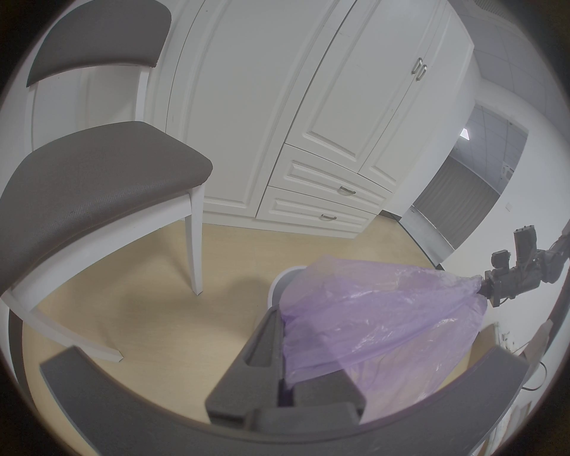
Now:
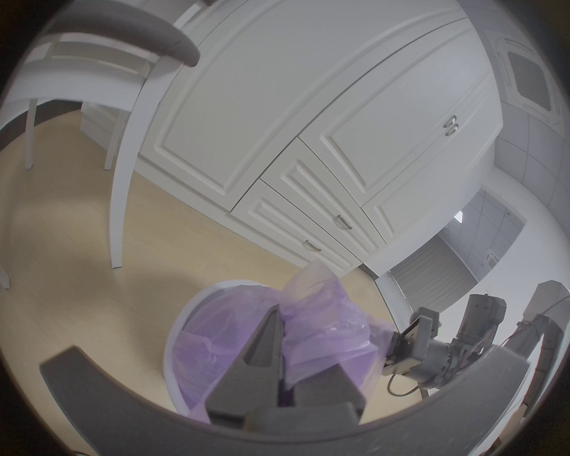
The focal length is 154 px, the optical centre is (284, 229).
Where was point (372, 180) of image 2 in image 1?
[359, 148]
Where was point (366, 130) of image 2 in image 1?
[339, 111]
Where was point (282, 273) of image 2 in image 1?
[311, 246]
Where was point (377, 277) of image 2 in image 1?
[400, 217]
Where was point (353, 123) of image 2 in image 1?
[325, 111]
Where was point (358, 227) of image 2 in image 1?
[361, 189]
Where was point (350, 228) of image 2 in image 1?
[354, 192]
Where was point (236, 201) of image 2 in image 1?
[257, 208]
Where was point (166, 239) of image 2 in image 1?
[221, 258]
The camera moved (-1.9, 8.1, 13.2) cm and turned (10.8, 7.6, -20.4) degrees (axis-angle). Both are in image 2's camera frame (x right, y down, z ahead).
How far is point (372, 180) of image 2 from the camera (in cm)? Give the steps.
Match in image 1: (359, 148)
Lens distortion: too large to triangulate
Estimated depth ~ 54.0 cm
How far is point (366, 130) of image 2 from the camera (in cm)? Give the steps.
Match in image 1: (339, 111)
Lens distortion: too large to triangulate
Estimated depth ~ 41.8 cm
